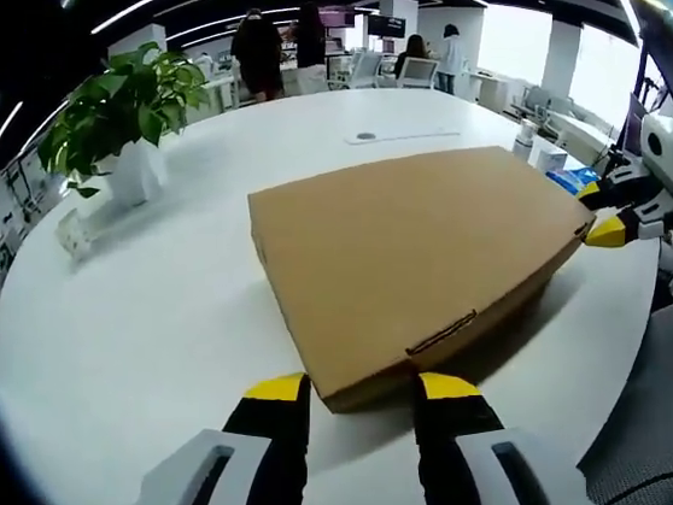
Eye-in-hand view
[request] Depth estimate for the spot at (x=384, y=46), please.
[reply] It's roughly 110.6 inches from the lens.
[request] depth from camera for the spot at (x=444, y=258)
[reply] Around 5.1 inches.
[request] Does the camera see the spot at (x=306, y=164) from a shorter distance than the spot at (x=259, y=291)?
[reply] No.
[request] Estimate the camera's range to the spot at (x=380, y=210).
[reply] That's 6.4 inches.
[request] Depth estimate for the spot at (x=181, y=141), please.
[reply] It's about 25.1 inches away.
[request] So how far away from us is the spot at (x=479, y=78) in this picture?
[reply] Its depth is about 132.0 inches.
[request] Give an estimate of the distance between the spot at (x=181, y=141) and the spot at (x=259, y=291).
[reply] It comes to 27.4 inches.
